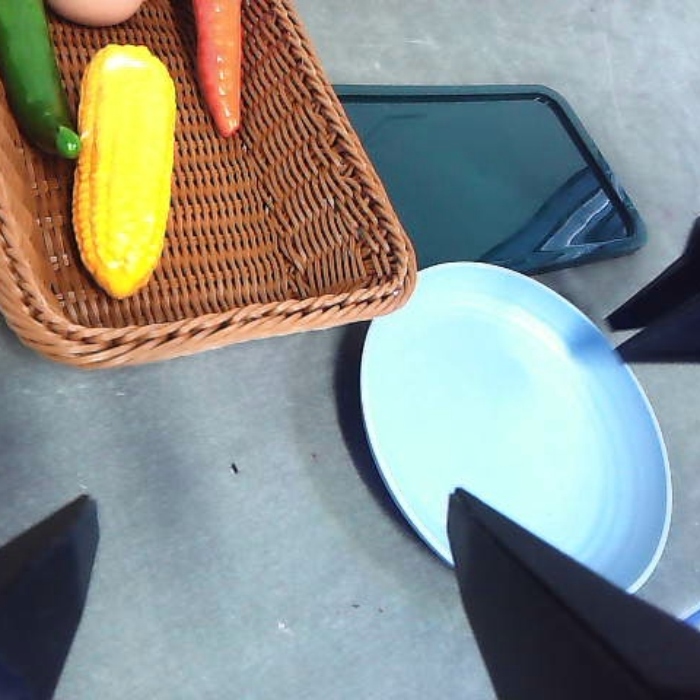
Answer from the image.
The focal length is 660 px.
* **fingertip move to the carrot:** 1.3 inches to the left; 3.7 inches up; 12.3 inches forward
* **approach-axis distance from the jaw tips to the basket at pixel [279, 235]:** 10.7 inches
